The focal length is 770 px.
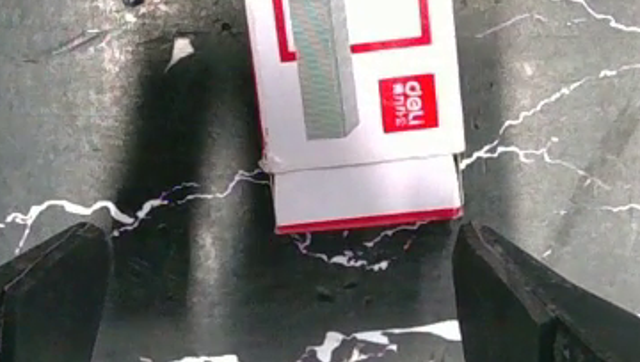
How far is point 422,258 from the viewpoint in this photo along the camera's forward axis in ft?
0.535

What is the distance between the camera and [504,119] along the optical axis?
0.155 m

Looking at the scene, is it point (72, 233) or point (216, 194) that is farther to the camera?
point (216, 194)

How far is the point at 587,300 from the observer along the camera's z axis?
0.102 meters

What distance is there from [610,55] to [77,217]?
0.113 metres

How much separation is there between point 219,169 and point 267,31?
3.4 cm

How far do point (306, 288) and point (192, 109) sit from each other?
0.045 meters

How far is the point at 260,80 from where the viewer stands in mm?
138

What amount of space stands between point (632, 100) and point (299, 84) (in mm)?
68

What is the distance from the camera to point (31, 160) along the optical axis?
15.8 cm

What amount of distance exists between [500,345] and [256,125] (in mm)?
67

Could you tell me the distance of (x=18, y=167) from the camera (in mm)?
159

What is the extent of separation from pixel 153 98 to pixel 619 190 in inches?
3.81

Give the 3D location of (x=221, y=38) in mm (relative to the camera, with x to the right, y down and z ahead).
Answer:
(-20, -28, 151)

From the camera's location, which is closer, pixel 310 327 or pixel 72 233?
pixel 72 233

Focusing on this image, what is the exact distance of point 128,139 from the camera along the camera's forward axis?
15.7 centimetres

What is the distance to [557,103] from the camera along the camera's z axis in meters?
0.154

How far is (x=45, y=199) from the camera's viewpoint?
0.161m

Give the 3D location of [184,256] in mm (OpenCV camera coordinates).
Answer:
(-29, 16, 164)

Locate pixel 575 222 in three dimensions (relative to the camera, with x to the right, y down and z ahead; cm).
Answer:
(5.3, 0.9, 16.0)
